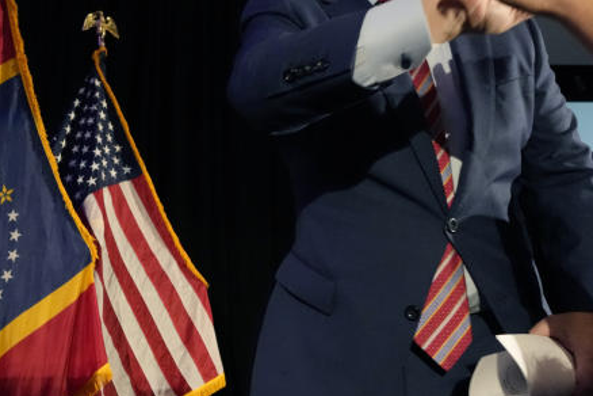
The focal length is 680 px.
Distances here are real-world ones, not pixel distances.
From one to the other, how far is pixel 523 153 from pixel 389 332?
42 centimetres

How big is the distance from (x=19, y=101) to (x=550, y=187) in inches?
95.4

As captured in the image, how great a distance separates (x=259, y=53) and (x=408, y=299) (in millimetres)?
396

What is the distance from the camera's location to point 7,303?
8.52 ft

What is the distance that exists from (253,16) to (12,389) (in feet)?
6.38

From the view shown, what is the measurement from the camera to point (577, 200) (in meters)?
1.08

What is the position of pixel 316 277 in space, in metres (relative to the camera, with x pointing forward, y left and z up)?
(0.97, -0.03, -0.11)

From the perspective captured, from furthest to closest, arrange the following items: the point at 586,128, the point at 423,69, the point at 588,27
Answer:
the point at 586,128 > the point at 423,69 > the point at 588,27

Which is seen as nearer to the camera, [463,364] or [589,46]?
[589,46]

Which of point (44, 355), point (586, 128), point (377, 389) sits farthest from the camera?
point (586, 128)

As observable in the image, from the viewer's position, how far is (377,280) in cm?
94

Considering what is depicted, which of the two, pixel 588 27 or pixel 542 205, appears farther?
pixel 542 205

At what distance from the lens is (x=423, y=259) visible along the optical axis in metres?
0.95

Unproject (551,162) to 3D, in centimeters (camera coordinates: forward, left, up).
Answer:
(111, -42, 6)

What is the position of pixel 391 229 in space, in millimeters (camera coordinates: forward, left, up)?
(967, -137, -44)

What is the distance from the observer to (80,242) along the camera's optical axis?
2.80m

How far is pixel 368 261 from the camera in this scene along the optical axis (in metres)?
0.96

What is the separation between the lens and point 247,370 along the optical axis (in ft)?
14.0

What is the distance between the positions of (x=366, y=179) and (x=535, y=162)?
0.32 meters

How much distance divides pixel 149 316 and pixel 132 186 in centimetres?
62

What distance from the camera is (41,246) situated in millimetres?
2734

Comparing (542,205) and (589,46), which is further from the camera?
(542,205)

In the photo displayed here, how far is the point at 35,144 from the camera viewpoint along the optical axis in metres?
2.87
